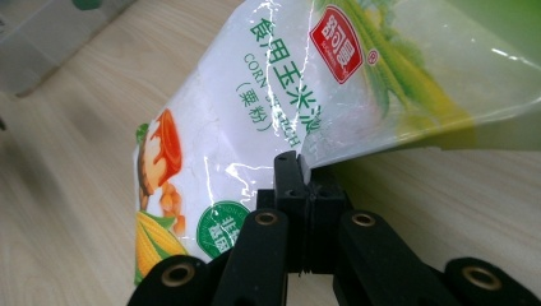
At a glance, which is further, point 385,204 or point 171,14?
point 171,14

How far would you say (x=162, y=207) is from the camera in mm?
114

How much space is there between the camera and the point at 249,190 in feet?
0.350

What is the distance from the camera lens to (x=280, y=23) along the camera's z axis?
123 millimetres

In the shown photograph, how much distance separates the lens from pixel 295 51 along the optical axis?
11.9 centimetres

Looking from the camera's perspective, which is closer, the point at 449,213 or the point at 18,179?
the point at 449,213

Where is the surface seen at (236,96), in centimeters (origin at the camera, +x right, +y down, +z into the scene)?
(-1.5, -2.7, 12.9)

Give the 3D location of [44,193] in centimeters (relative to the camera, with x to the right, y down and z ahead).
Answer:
(-18.6, 3.2, 22.6)

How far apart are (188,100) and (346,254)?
0.108 m

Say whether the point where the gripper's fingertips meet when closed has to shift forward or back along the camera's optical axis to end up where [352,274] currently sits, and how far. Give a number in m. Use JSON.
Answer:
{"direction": "back", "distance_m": 0.046}

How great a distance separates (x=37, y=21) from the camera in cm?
27.4

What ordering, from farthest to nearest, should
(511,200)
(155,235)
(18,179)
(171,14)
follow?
(171,14) → (18,179) → (511,200) → (155,235)

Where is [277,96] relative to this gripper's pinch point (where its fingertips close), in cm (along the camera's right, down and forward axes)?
(-0.6, -3.3, 0.8)

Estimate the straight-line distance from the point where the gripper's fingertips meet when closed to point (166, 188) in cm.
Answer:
5.4

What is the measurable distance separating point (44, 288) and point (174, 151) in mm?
151

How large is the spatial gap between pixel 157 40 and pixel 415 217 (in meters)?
0.282

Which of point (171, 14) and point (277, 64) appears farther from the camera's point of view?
point (171, 14)

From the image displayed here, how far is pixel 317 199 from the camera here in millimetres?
75

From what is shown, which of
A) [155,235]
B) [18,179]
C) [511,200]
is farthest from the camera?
[18,179]

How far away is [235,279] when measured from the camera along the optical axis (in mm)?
52

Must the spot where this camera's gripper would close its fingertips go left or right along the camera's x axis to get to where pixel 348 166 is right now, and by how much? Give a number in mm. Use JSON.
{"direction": "right", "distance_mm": 38}

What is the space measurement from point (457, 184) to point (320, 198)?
4.21 inches

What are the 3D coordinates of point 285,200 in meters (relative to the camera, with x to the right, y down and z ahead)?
(0.004, 0.013, 0.077)

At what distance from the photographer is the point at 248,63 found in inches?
5.12

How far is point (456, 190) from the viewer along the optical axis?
14.1 cm

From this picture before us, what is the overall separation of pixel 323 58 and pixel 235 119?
0.150 ft

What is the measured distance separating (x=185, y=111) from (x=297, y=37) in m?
0.063
